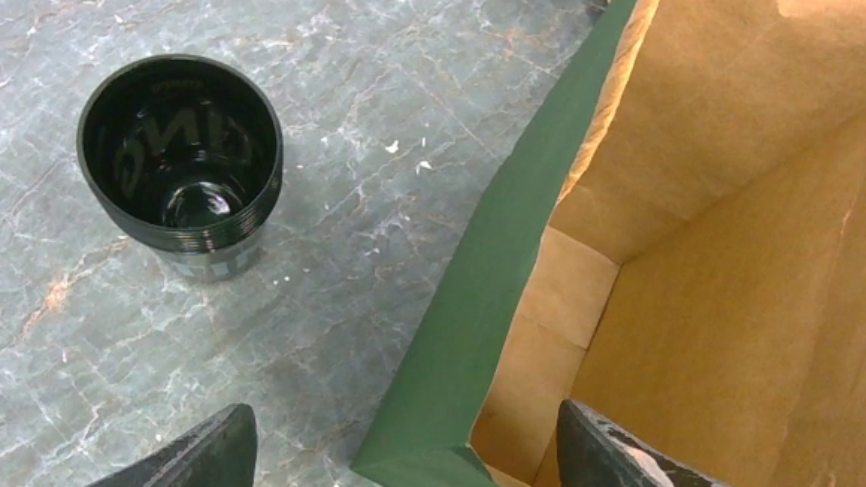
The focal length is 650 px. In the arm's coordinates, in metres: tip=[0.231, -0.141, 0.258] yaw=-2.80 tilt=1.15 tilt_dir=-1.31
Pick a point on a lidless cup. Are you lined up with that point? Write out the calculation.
Lidless cup: at (181, 163)
Spot straight below the gripper: (337, 473)
Gap right in the image ≈ -0.094 m
Gap up in the image ≈ 0.169 m
Image right, in the arm's axes = (cos(yaw), sin(yaw)) = (cos(-2.80), sin(-2.80)) = (-0.942, -0.335)
Image up, in the arm's axes = (-sin(yaw), cos(yaw)) = (0.335, -0.942)
Move = gap right × image right + gap up × image up = -0.094 × (-0.942, -0.335) + 0.169 × (0.335, -0.942) = (0.145, -0.128) m
Goal = tip + move = (0.231, -0.141) + (0.145, -0.128) = (0.376, -0.269) m
Distance to move = √(0.145² + (-0.128)²) = 0.193 m
Lined up (within 0.02 m)? 0.193 ≥ 0.02, so no
